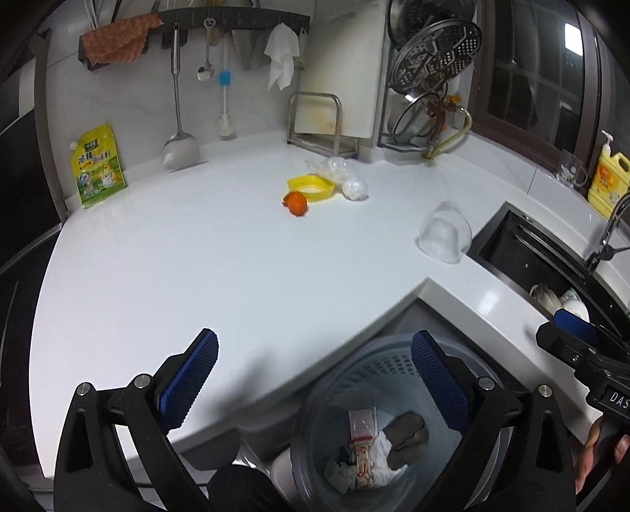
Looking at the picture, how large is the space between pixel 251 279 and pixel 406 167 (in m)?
0.542

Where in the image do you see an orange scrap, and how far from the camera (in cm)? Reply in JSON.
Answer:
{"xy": [295, 203], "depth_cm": 33.3}

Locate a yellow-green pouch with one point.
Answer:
(97,165)

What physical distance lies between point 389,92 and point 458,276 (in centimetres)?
48.9

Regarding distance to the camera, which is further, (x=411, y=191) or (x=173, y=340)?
(x=411, y=191)

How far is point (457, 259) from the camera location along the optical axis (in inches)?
11.47

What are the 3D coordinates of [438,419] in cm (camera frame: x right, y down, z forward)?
(20.9, 26.4, 30.6)

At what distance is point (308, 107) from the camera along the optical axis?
0.557 metres

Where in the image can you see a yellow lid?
[311,189]

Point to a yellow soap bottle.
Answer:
[607,177]

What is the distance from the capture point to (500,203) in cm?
50.0

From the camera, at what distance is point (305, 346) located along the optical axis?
0.617ft

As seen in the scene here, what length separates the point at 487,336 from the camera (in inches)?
8.46

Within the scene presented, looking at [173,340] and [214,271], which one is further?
[214,271]

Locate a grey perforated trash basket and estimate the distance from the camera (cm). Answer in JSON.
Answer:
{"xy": [377, 366], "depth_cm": 29.6}

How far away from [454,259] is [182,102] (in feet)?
2.139

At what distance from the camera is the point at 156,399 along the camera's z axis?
5.7 centimetres

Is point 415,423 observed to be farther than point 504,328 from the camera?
Yes

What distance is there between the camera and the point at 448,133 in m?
0.622

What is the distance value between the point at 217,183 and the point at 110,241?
0.235 metres

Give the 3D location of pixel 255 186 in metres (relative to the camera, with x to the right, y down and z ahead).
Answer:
(-0.110, -0.142, 0.418)

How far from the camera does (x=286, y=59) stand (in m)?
0.436
